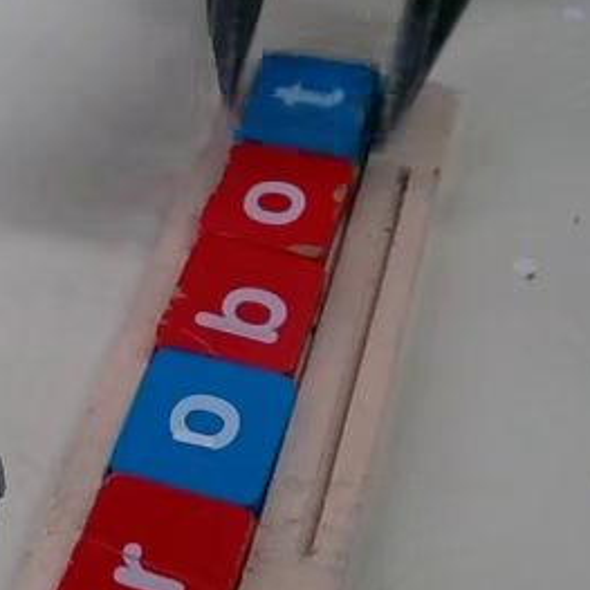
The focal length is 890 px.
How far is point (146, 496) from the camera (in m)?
0.169
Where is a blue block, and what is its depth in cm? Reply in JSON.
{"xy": [209, 418], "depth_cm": 17.7}
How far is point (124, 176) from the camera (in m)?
0.216
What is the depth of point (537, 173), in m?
0.215
